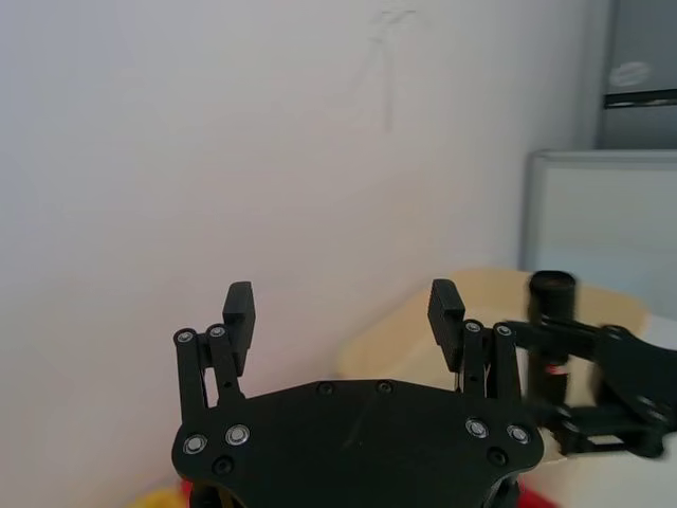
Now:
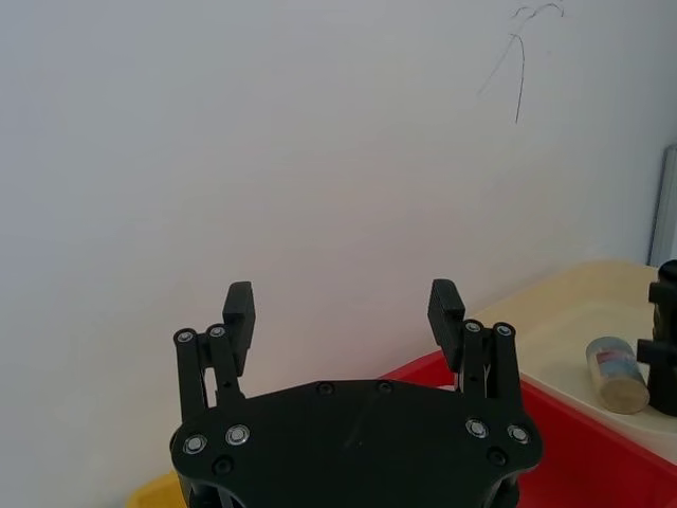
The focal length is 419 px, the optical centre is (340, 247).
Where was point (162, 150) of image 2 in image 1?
out of view
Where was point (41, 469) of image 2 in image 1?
out of view
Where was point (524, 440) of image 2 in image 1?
on the gripper
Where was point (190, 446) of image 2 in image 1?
on the gripper
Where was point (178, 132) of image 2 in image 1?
out of view
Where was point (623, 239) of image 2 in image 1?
[497, 244]
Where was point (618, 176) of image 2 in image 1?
[488, 182]
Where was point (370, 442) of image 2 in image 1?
on the gripper
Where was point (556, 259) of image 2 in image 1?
[436, 271]
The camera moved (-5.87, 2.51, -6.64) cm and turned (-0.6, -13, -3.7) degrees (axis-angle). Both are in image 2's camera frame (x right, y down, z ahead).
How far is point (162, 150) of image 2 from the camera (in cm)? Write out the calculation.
In image 1: out of view, so can't triangulate
Depth by eye ~ 33.1 cm
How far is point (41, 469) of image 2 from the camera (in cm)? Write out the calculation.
In image 1: out of view, so can't triangulate
Depth by eye ~ 33.4 cm
